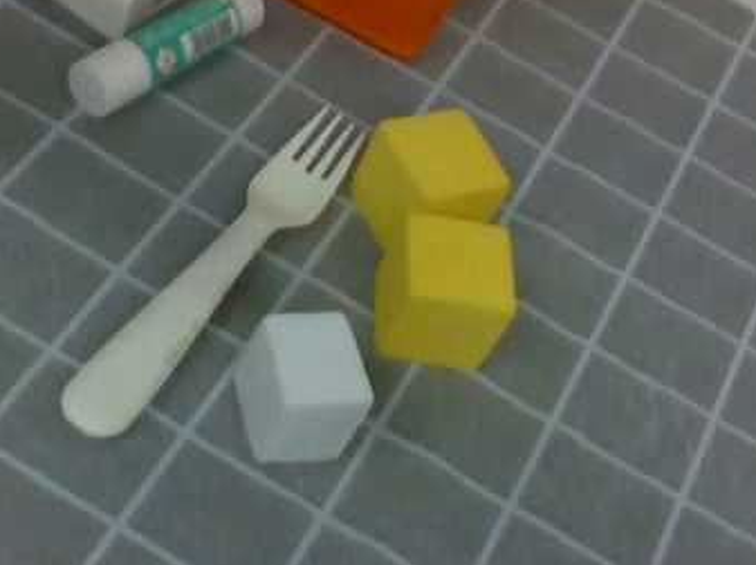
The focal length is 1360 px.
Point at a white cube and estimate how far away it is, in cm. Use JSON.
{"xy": [306, 386], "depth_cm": 37.9}
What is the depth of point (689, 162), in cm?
53.5
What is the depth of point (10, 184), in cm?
43.7
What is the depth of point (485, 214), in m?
0.45
